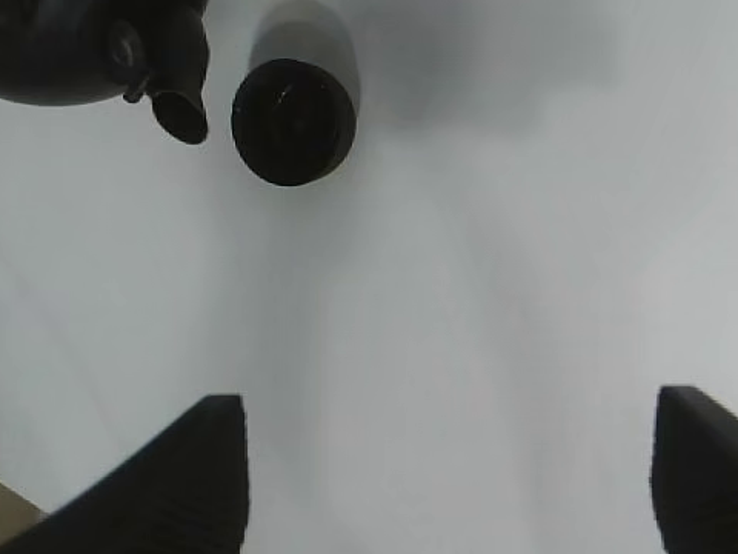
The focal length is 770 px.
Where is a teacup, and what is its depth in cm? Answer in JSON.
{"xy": [295, 123], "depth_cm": 32.4}
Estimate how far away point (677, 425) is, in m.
0.108
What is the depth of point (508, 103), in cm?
31.1
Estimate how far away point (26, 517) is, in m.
0.416
